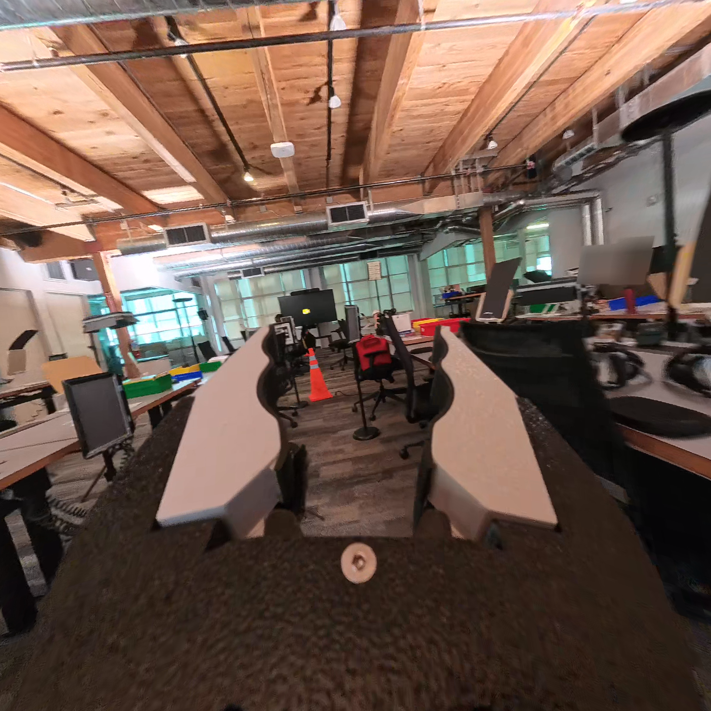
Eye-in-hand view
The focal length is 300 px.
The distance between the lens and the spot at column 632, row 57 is 10 feet.
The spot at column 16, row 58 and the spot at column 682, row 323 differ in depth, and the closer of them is the spot at column 682, row 323.
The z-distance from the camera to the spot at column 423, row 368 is 16 feet.
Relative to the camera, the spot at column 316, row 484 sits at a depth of 7 feet.
